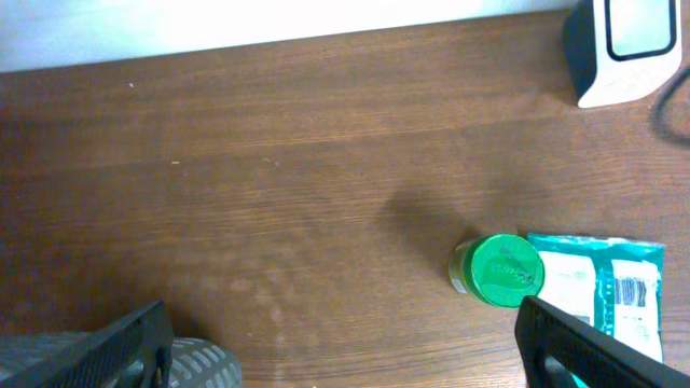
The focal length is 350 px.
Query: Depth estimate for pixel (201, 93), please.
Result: Somewhere near 459 mm.
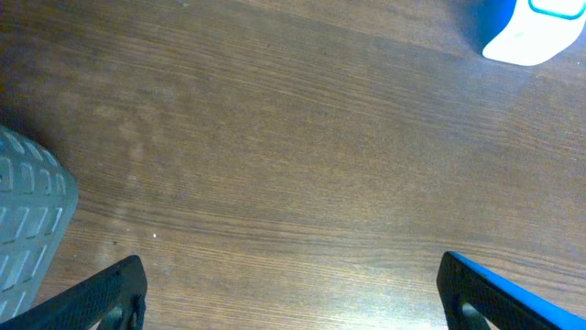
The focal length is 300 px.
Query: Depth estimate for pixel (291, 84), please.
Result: Somewhere near 345 mm.
